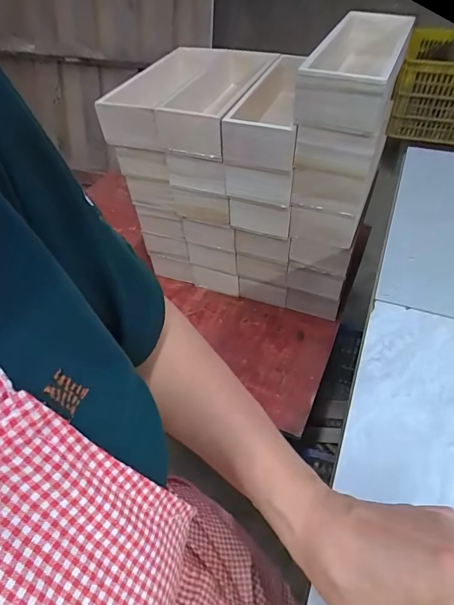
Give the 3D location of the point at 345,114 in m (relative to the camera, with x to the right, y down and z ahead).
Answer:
(0.146, -0.231, 0.459)

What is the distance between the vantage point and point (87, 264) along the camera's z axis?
0.659 ft

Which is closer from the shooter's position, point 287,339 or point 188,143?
point 188,143

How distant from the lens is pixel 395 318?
0.44 metres

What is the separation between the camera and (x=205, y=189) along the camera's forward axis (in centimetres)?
60.7

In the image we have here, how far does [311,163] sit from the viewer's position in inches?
20.54

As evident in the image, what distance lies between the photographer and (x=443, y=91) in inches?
58.76

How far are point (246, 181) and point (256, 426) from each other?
39.7cm

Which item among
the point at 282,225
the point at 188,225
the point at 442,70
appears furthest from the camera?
the point at 442,70

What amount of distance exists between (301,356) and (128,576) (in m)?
0.57

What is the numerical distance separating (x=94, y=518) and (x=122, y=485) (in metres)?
0.02

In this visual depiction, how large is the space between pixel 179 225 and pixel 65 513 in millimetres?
619

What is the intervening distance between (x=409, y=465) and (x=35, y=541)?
0.32m

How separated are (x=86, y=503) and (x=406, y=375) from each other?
0.35 metres

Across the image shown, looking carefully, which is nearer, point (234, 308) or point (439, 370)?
point (439, 370)

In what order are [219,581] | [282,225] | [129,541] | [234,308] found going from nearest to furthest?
[129,541]
[219,581]
[282,225]
[234,308]

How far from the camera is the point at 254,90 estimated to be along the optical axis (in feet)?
1.94

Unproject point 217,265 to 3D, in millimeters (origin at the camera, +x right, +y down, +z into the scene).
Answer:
(-19, -74, 755)

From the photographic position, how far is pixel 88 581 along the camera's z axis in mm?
130

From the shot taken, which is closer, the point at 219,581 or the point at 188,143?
the point at 219,581

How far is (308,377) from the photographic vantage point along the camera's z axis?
2.167ft

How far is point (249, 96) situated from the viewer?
0.59 metres

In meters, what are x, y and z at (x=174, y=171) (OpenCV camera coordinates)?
(-0.084, -0.212, 0.610)
